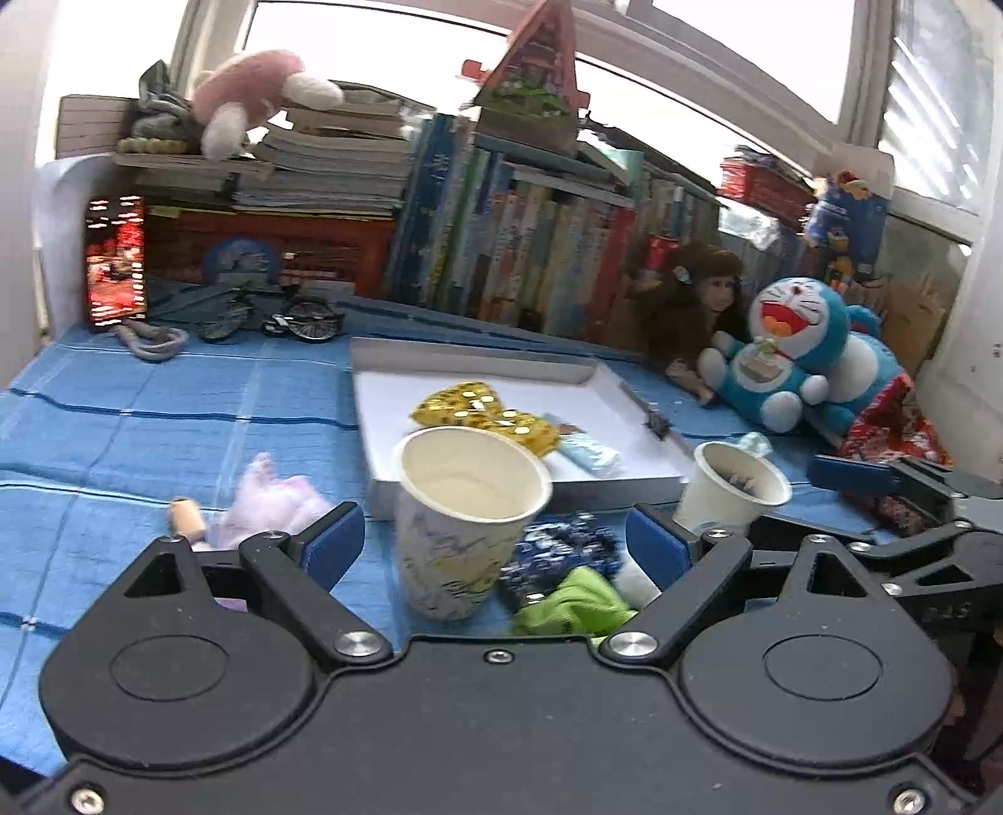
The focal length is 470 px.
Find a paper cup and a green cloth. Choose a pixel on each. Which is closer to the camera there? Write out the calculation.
Paper cup: at (471, 488), depth ≈ 26.1 cm
Green cloth: at (583, 604), depth ≈ 21.0 cm
Depths: 21.0 < 26.1
Closer: green cloth
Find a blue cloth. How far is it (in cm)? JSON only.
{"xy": [106, 434], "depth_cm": 27.3}
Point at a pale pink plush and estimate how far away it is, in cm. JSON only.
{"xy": [252, 80], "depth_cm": 41.3}
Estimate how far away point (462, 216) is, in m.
0.624
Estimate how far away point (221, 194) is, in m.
0.475
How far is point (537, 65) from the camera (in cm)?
60.6
